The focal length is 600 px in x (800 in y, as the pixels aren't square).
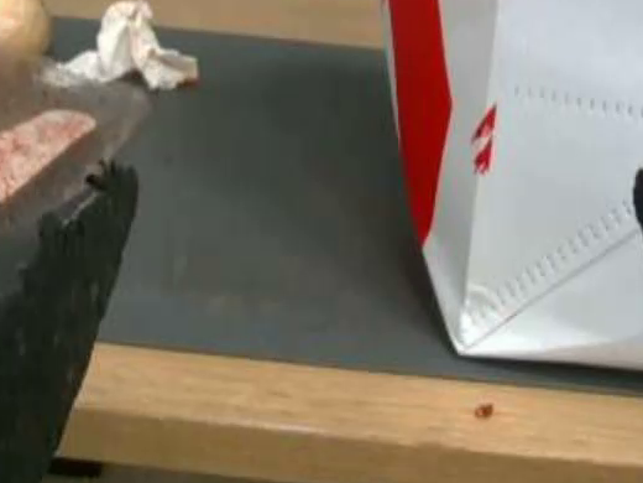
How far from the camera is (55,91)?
0.45 meters

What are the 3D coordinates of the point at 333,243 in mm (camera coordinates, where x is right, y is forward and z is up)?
(7, 362, 0)

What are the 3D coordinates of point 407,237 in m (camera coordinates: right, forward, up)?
(0.053, 0.371, 0.003)

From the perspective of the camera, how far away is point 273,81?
1.756 feet

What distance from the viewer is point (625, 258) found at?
0.27 metres

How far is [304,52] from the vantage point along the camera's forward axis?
599mm

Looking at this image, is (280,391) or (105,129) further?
(105,129)

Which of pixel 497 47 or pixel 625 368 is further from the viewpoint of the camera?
pixel 625 368

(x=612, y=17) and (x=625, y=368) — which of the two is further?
(x=625, y=368)

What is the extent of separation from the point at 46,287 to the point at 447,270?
222 mm

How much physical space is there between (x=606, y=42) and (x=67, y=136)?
328 mm

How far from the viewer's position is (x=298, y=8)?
72.5 centimetres

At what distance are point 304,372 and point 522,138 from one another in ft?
0.42

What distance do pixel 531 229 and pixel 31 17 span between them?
426 mm

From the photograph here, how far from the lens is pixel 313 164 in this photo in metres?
0.43

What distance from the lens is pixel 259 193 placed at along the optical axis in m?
0.39

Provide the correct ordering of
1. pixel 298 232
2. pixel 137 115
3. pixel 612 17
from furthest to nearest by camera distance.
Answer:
pixel 137 115 → pixel 298 232 → pixel 612 17

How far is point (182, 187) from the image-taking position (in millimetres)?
393

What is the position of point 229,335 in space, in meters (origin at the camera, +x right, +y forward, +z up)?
(-0.045, 0.303, -0.034)

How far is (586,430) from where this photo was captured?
0.934ft

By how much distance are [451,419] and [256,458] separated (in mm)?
90

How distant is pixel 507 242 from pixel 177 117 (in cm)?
28.4

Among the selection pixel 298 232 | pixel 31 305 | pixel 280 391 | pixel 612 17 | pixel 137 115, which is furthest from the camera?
pixel 137 115
